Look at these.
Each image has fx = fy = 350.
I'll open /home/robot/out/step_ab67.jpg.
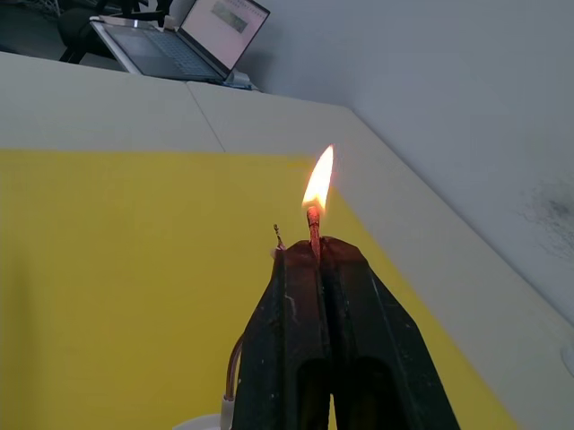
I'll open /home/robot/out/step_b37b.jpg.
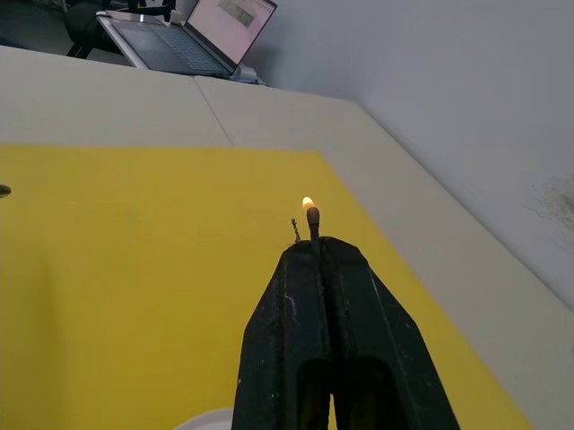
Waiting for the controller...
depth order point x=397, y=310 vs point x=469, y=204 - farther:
Point x=469, y=204
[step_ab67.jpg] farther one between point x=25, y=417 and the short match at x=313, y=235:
Point x=25, y=417
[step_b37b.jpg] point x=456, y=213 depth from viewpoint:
0.56 m
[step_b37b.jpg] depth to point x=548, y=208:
0.50 m
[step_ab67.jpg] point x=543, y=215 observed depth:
0.50 m
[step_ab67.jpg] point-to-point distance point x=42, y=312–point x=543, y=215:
0.60 m
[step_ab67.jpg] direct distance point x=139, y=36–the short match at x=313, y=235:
1.16 m
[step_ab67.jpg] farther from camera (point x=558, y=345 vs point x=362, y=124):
Point x=362, y=124
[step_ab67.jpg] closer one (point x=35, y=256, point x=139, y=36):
Point x=35, y=256
